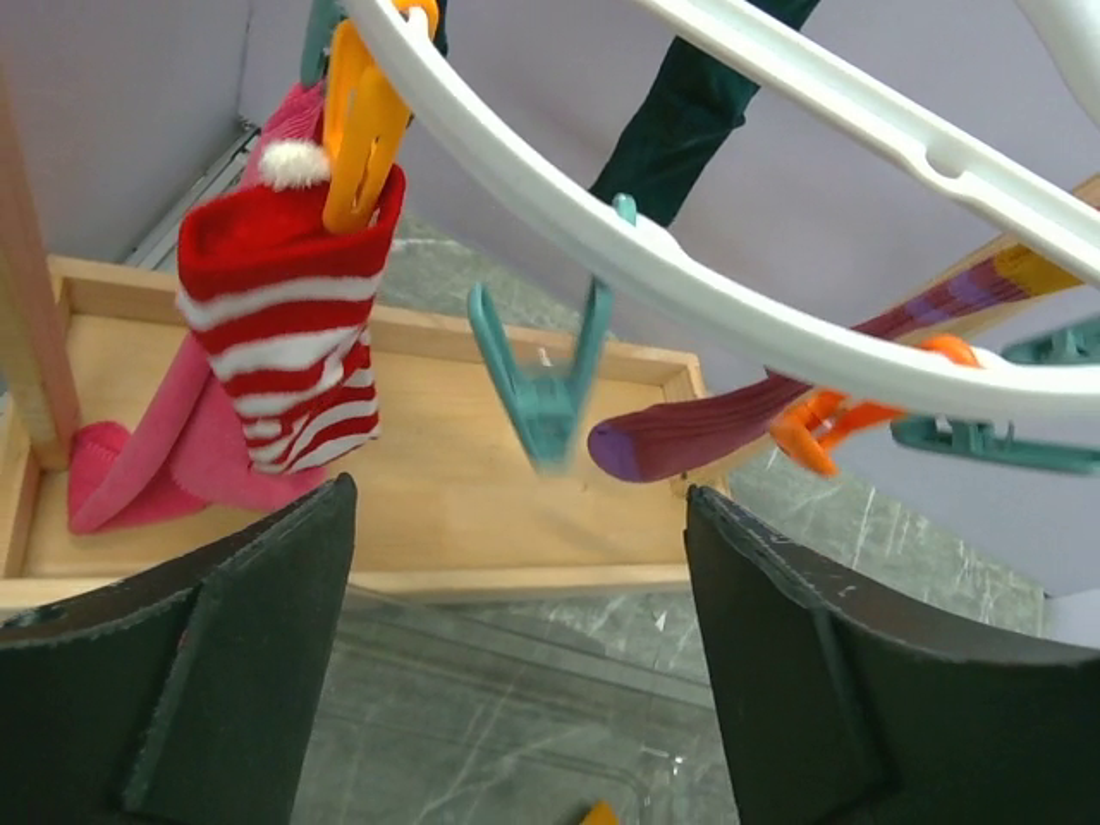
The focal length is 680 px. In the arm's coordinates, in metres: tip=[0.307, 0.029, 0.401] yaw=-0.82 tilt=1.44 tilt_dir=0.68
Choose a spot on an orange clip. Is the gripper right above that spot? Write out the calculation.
Orange clip: pixel (368, 112)
Where the gripper would land: (268, 702)
Error right in the picture ≈ -0.050 m (measured in the arm's xy plane; from this camera angle, the point appears right of the landing spot)
Error up in the picture ≈ 0.092 m
Picture right, in the arm's axes = (cos(yaw), sin(yaw)) = (cos(-0.82), sin(-0.82)) = (0.682, -0.731)
Picture up, in the arm's axes = (-sin(yaw), cos(yaw)) = (0.731, 0.682)
Move = error right × picture right + error up × picture up = -0.050 × (0.682, -0.731) + 0.092 × (0.731, 0.682) = (0.033, 0.099) m
Target = tip + move = (0.307, 0.029) + (0.033, 0.099) = (0.340, 0.128) m
Length of the move = √(0.033² + 0.099²) = 0.104 m
Lined up (within 0.02 m)? 0.104 ≥ 0.02, so no
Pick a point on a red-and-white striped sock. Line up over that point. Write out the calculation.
Red-and-white striped sock: pixel (277, 291)
Where the gripper would land: (268, 702)
Error right in the picture ≈ -0.060 m
Error up in the picture ≈ 0.068 m
Picture right, in the arm's axes = (cos(yaw), sin(yaw)) = (cos(-0.82), sin(-0.82)) = (0.682, -0.731)
Picture up, in the arm's axes = (-sin(yaw), cos(yaw)) = (0.731, 0.682)
Move = error right × picture right + error up × picture up = -0.060 × (0.682, -0.731) + 0.068 × (0.731, 0.682) = (0.009, 0.090) m
Target = tip + move = (0.307, 0.029) + (0.009, 0.090) = (0.316, 0.119) m
Length of the move = √(0.009² + 0.090²) = 0.090 m
Already lined up (within 0.02 m)? 0.090 ≥ 0.02, so no
